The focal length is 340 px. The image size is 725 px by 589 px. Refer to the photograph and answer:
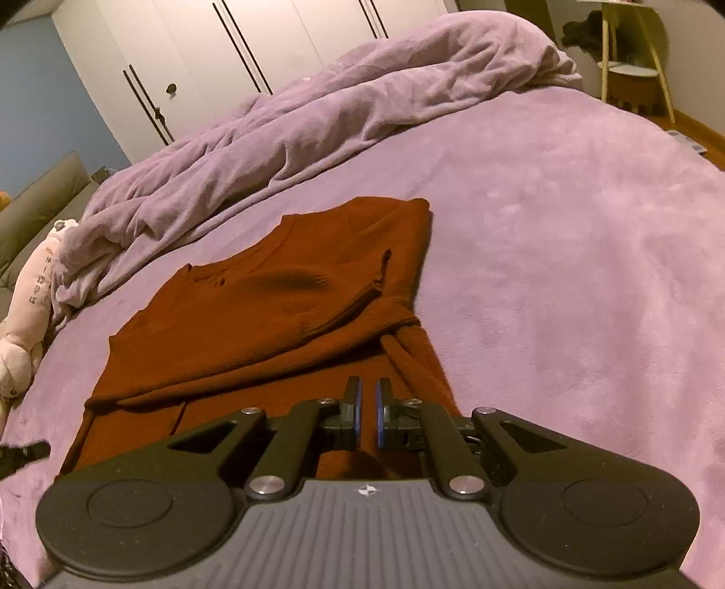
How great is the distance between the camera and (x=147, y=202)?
1.958 ft

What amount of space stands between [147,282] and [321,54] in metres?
1.849

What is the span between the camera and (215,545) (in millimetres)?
38

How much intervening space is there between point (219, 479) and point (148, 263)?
2.404 ft

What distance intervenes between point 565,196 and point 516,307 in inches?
5.64

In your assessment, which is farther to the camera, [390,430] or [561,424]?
[561,424]

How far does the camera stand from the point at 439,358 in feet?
0.677

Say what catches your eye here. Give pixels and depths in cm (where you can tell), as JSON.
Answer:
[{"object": "bunched purple duvet", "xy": [317, 118], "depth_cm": 52.2}, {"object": "small stand", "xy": [635, 68]}, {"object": "rust-brown knitted cardigan", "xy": [290, 317], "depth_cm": 27.6}, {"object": "purple bed cover", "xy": [567, 254], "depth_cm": 21.8}, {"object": "pink plush toy", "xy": [32, 308]}]

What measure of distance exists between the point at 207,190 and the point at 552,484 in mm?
662

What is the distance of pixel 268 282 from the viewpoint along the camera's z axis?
321 millimetres

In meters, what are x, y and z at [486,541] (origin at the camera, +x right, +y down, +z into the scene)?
(0.019, 0.037, 0.041)

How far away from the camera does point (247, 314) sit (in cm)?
31.3

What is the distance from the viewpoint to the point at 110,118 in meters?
1.644

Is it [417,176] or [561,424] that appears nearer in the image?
[561,424]

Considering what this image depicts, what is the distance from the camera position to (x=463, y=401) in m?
0.179

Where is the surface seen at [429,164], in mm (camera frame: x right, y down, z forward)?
(77, -178, 392)

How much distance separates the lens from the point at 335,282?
0.934 ft

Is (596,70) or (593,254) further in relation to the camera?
(596,70)
